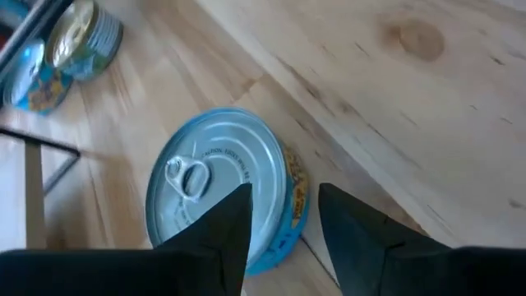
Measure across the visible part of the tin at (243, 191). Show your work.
Physical size ≈ 8.7 cm
Endpoints: (154, 164), (306, 210)
Apparent size = √((306 - 154)² + (210 - 164)²) = 159 px
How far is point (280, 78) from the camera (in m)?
0.170
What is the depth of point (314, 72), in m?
0.159
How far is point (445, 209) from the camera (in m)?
0.109
